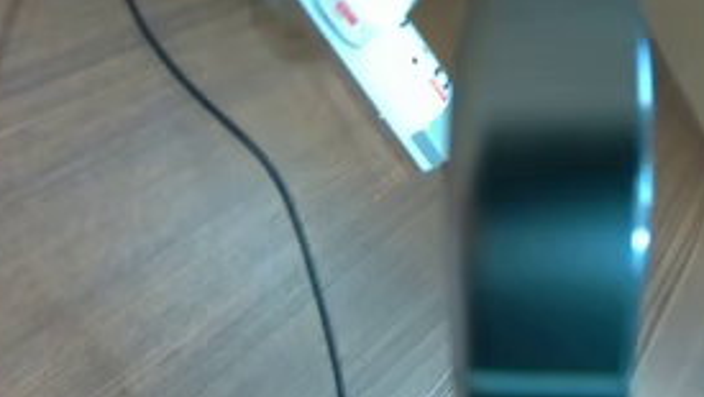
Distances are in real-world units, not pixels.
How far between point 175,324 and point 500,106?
422 millimetres

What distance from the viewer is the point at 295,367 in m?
0.488

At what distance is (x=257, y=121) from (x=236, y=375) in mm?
151

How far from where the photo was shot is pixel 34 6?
46.3cm

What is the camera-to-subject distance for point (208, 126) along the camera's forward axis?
504 millimetres

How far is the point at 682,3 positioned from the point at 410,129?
0.435m

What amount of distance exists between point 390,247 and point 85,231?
0.192m

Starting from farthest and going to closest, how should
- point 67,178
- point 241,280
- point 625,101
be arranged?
1. point 241,280
2. point 67,178
3. point 625,101

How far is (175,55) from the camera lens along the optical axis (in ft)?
1.653

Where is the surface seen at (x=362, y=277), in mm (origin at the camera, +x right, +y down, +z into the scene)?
(9, 50, 537)

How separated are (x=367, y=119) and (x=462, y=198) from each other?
0.531m

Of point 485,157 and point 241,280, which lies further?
point 241,280

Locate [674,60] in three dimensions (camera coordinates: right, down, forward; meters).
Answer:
(0.358, -0.155, 0.876)

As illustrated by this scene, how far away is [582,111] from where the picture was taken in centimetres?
4.8

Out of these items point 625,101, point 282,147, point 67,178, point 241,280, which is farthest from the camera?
point 282,147

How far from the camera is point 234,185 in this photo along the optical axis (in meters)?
0.501

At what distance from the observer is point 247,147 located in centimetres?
51.3

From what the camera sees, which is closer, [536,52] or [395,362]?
[536,52]

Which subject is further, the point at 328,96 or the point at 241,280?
the point at 328,96

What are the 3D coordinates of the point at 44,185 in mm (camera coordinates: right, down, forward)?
(-143, -7, 438)

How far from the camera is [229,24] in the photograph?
53.2cm

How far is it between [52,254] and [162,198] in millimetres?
64

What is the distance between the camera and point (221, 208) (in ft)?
1.613
